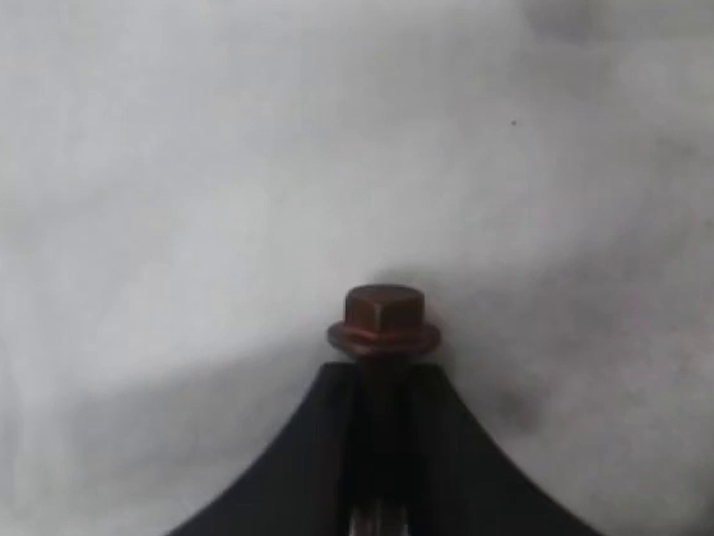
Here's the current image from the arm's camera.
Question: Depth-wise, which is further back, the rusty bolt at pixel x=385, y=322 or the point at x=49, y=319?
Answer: That's the point at x=49, y=319.

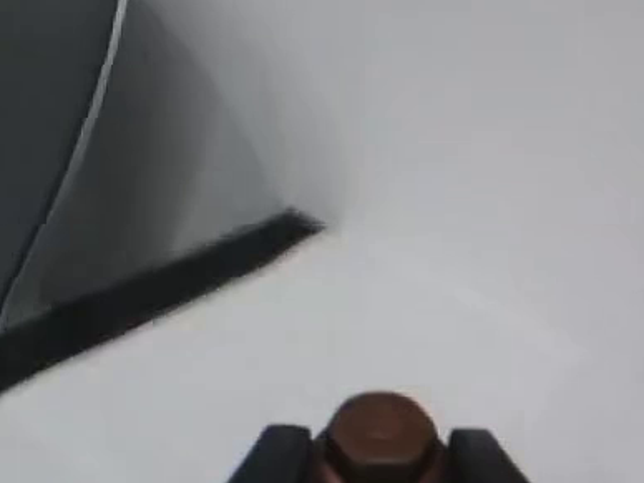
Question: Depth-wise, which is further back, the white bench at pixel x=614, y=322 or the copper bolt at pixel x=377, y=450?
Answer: That's the white bench.

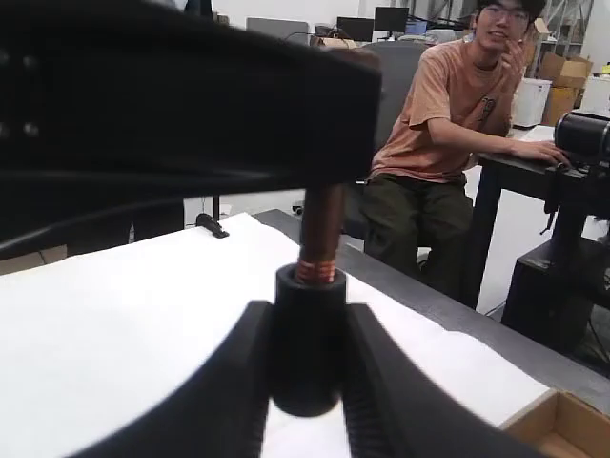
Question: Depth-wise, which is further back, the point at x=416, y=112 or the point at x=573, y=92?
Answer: That's the point at x=573, y=92.

